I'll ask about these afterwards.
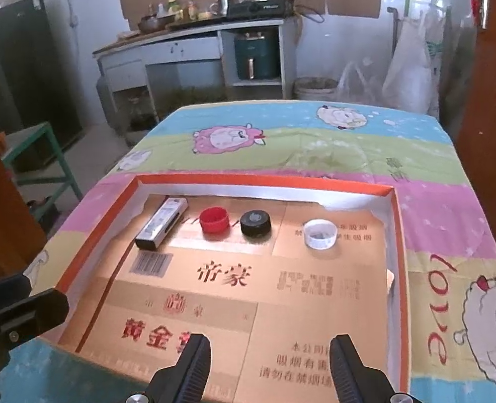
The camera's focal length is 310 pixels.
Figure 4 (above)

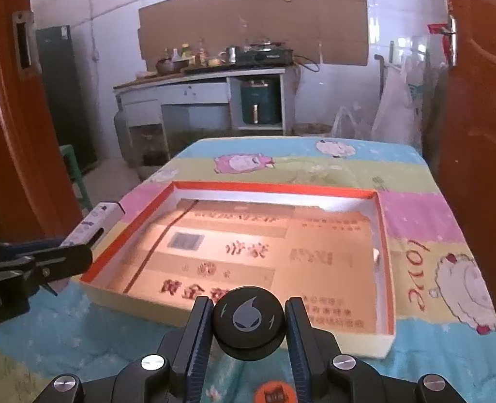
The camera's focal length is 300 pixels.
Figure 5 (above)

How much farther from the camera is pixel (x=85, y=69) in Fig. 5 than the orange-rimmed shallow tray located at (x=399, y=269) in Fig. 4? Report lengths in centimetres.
224.4 centimetres.
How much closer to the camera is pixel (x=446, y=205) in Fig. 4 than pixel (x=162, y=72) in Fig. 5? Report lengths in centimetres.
154.2 centimetres.
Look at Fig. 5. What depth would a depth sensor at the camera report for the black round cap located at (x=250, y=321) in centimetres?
10.9 centimetres.
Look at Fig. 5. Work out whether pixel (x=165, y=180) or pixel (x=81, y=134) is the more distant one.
Pixel (x=81, y=134).
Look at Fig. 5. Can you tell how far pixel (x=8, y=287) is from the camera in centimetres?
8.7 centimetres.
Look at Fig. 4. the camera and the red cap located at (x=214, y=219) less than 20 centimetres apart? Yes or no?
No.
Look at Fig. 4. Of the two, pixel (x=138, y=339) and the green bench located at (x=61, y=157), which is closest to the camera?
Pixel (x=138, y=339).
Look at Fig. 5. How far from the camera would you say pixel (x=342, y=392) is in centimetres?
6.2 centimetres.
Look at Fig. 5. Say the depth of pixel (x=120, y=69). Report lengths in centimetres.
237.6 centimetres.
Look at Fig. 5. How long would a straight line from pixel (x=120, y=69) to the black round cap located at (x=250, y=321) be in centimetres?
284.7 centimetres.
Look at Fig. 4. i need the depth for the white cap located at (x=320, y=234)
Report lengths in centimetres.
27.8 centimetres.
